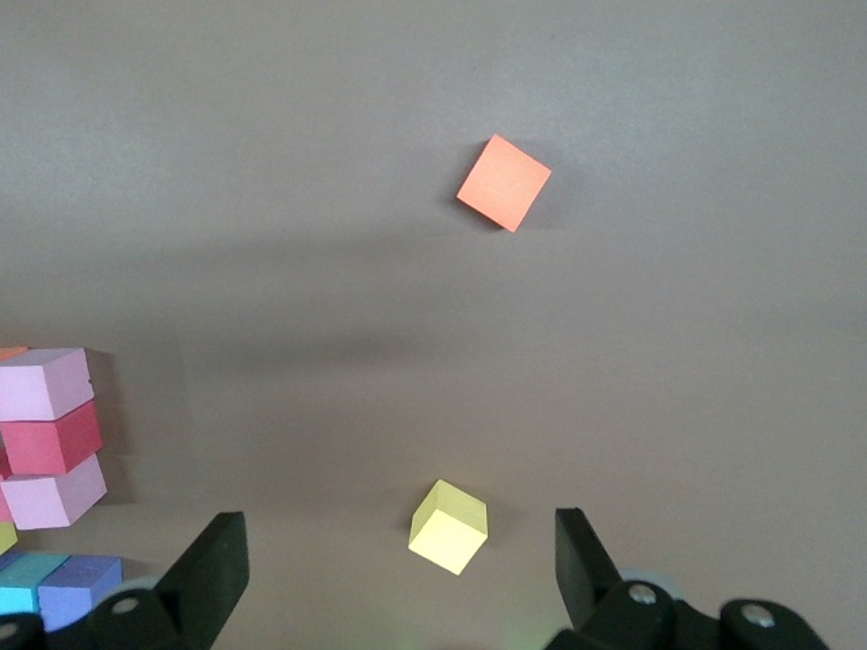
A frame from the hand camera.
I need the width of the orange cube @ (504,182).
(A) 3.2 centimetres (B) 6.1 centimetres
B
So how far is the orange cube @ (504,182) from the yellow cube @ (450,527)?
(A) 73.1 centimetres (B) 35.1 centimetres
B
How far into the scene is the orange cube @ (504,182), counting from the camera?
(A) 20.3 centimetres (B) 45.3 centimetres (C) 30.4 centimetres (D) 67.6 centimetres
B
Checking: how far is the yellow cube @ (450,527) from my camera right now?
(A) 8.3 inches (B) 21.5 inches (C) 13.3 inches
B
